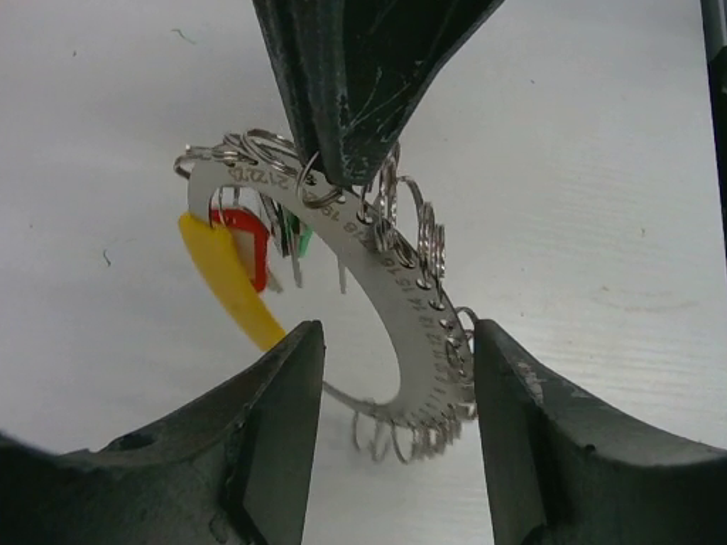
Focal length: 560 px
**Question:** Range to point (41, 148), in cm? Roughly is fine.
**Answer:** 29 cm, roughly.

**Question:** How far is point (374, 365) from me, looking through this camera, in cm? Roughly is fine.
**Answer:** Maybe 25 cm.

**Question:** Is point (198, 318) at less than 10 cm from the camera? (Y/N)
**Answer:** N.

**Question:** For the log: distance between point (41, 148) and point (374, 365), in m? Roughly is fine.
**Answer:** ~0.20 m

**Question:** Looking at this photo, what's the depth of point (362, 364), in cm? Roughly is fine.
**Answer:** Around 25 cm.

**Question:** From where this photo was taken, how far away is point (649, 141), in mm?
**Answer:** Point (649, 141) sits about 294 mm away.

